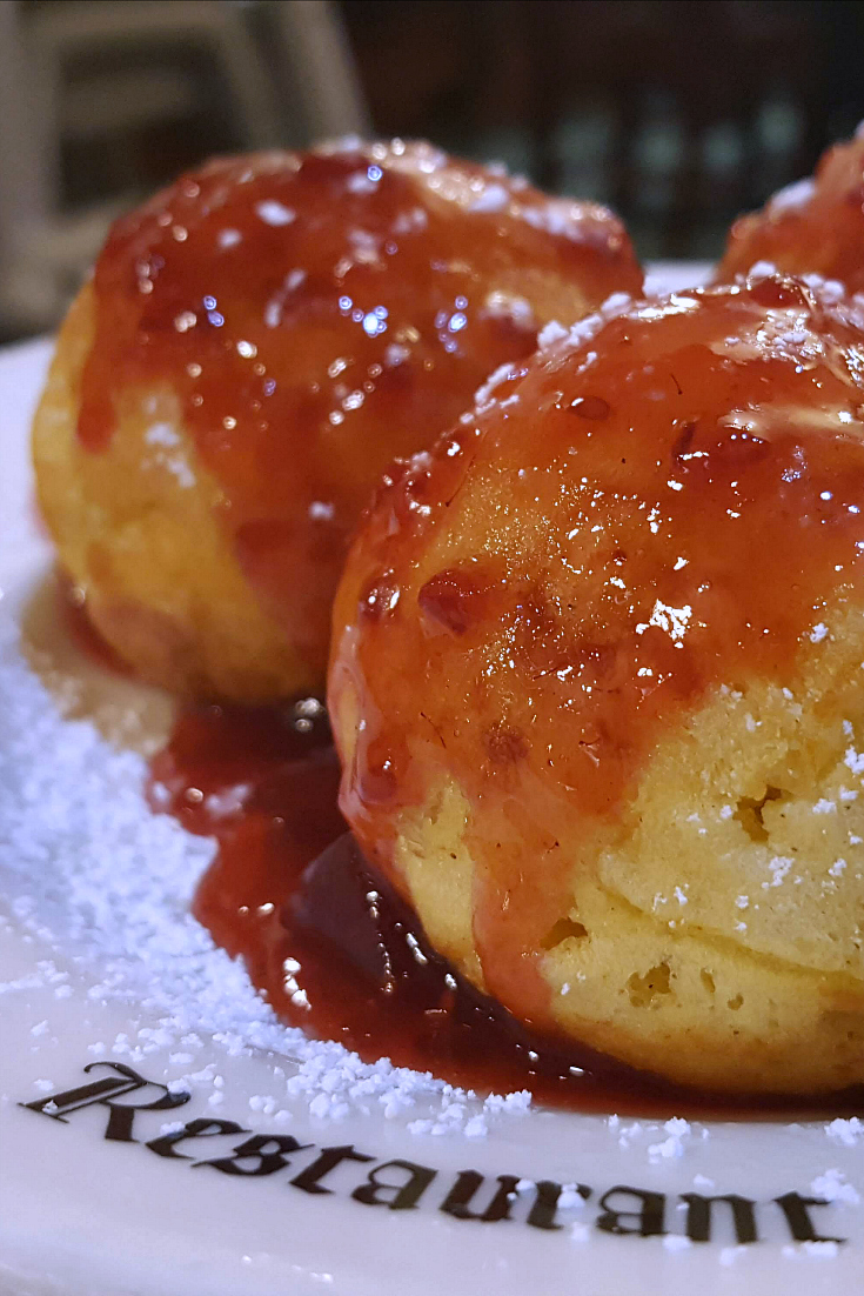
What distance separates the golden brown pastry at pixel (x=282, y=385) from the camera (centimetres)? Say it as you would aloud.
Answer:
fourteen centimetres
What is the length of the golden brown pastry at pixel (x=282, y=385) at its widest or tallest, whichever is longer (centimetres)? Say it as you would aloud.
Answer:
five centimetres
